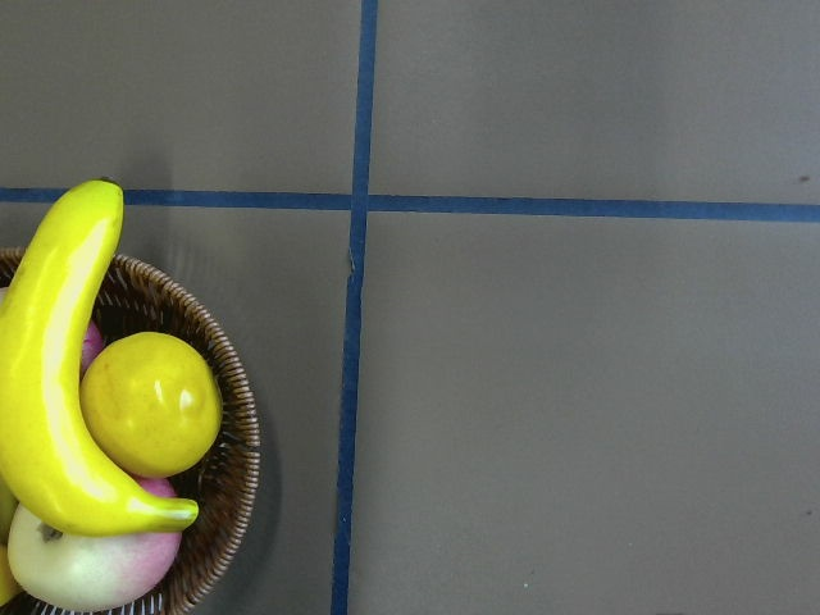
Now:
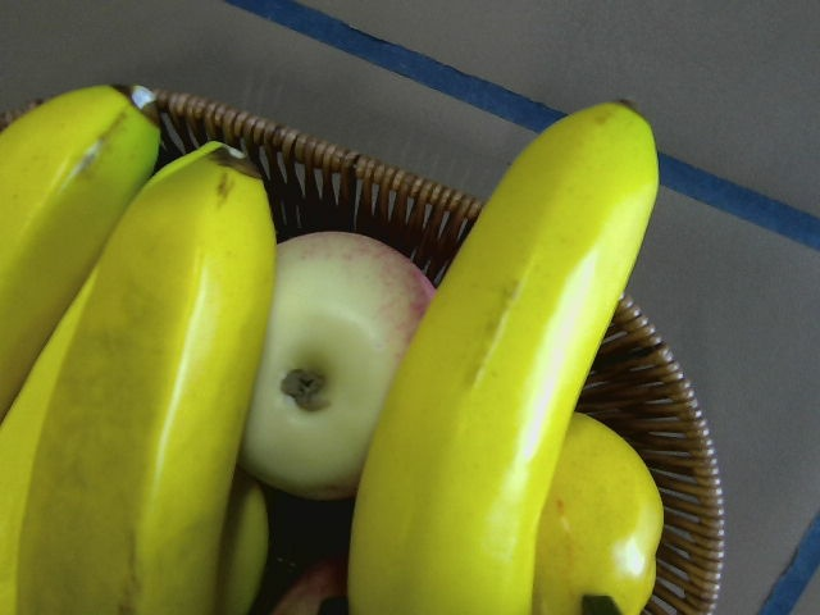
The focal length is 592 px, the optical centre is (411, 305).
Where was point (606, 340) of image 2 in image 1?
[151, 295]
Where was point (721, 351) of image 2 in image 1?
[253, 286]
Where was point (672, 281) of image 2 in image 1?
[214, 259]
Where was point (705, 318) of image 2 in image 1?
[238, 272]
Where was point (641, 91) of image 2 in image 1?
[163, 169]
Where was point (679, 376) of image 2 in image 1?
[179, 297]
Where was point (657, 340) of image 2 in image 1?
[163, 283]
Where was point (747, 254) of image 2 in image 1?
[245, 230]
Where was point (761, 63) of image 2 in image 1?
[215, 135]
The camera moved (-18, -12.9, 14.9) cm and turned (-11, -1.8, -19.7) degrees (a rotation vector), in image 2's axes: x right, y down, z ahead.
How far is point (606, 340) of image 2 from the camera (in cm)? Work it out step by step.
In image 1: (151, 295)
Lens distortion: small
With the camera's turn undone = (151, 295) rotated by (11, 1.8, 19.7) degrees = (202, 96)
Parallax in x = 202 - 606 = -404 px
Pixels from centre = 202 - 411 = -209 px
Depth = (focal length * move right - pixels from centre * move ahead) / parallax = (592 * (-18) - (-209) * 14.9) / (-404) = (-10656 - (-3114.1)) / (-404) = -7541.9 / (-404) = 18.7 cm
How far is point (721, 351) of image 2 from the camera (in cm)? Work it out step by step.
In image 1: (253, 286)
Lens distortion: small
With the camera's turn undone = (253, 286) rotated by (11, 1.8, 19.7) degrees = (303, 122)
Parallax in x = 303 - 721 = -418 px
Pixels from centre = 303 - 411 = -108 px
Depth = (focal length * move right - pixels from centre * move ahead) / parallax = (592 * (-18) - (-108) * 14.9) / (-418) = (-10656 - (-1609.2)) / (-418) = -9046.8 / (-418) = 21.6 cm
